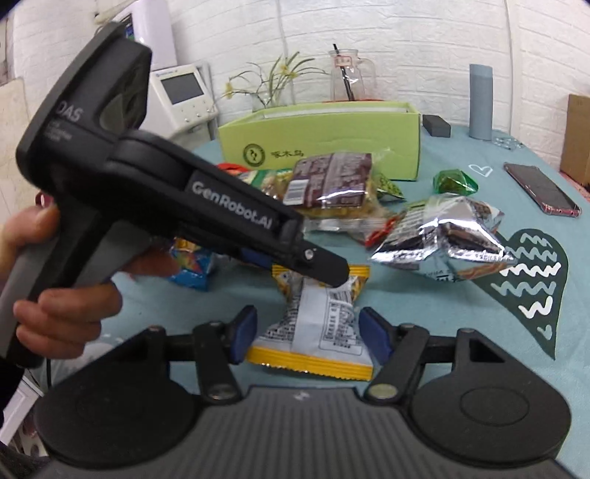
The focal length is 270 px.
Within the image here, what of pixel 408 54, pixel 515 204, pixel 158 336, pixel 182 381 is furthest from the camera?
pixel 408 54

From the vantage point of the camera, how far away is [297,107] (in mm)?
472

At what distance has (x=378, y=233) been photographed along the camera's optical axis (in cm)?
22.8

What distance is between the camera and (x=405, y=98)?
671 mm

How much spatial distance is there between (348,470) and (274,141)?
1.239 ft

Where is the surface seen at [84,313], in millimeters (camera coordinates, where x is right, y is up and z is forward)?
(-106, -34, 100)

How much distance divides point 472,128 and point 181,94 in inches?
32.83

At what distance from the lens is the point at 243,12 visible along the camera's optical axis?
2.088 ft

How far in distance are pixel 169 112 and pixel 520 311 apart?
88.1 cm

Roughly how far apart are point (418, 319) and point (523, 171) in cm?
36.3

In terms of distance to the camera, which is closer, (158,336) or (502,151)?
(158,336)

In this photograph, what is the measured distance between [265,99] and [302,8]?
0.327m

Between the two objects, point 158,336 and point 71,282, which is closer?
point 158,336

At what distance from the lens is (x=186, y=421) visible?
0.139 feet

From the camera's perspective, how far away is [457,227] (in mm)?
150

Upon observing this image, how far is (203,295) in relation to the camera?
0.214 m

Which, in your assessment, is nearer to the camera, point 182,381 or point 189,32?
point 182,381

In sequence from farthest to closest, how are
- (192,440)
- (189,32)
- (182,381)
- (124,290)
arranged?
(189,32)
(124,290)
(182,381)
(192,440)

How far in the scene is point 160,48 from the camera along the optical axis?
0.634m

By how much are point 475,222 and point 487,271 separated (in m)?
0.032

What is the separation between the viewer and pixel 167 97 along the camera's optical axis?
670mm

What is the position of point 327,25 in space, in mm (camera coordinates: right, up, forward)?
(72, 632, 609)

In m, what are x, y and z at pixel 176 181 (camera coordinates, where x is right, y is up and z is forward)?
(-0.042, 0.021, 0.083)
